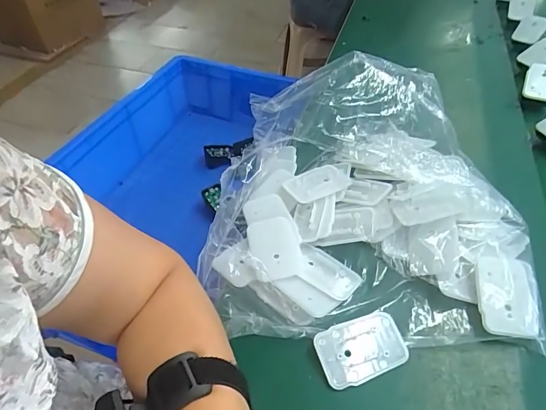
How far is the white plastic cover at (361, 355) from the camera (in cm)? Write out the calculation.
Opposite edges: (321, 365), (400, 333)
Physical size ~ 6.8 cm
Apparent size = sqrt((400 - 321)**2 + (365 - 333)**2) = 85 px
Focal length ~ 400 px
Distance from the camera = focal length * physical size / apparent size = 400 * 6.8 / 85 = 32.0 cm
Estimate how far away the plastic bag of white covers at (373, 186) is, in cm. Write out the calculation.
Opposite edges: (198, 254), (532, 254)
Physical size ~ 32.9 cm
Apparent size = 532 - 198 = 334 px
Distance from the camera = focal length * physical size / apparent size = 400 * 32.9 / 334 = 39.4 cm
